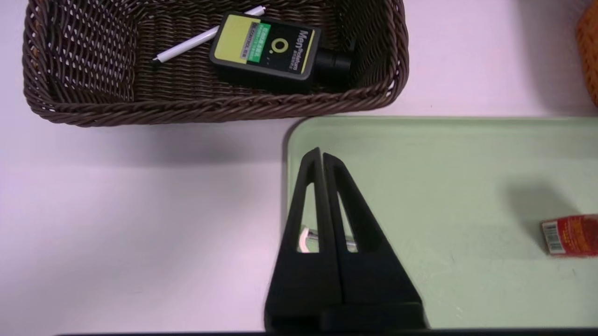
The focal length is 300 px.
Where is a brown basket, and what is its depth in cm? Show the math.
Location: (210, 105)
Edges: (22, 63), (409, 63)
Span in the image = 409 - 22 = 387 px
True span ≈ 29.8 cm
Depth = focal length × true span / span in the image = 300 × 29.8 / 387 = 23.1 cm
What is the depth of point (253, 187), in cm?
31.0
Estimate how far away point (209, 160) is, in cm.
31.9
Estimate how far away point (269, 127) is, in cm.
32.6
